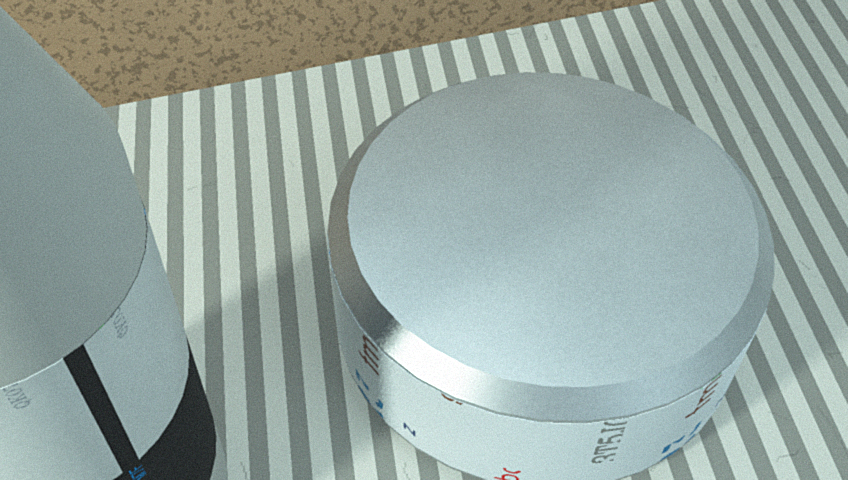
Prompt: Say the depth of the spot at pixel (291,14). In cm, please. Number only.
Response: 24.5

Prompt: The spot at pixel (508,211) is how far from the can seen at (545,276)? In cm, please. Number only.
Response: 1.6

Prompt: Need the farther of the spot at pixel (508,211) and the spot at pixel (781,170) from the camera.
Response: spot at pixel (781,170)

Prompt: Determine the distance from the spot at pixel (291,14) to the spot at pixel (154,6). In cm, please. Number only.
Response: 3.4

Prompt: How far away from the viewer does the spot at pixel (685,361) sit? In cm, please. Number only.
Response: 16.4

Prompt: What is the true 3D distance from the spot at pixel (781,170) to the spot at pixel (343,37)? In cm, please. Number only.
Response: 11.6

Prompt: Which one is closer to the lens, the spot at pixel (343,37) or the can seen at (545,276), in this image?
Response: can seen at (545,276)

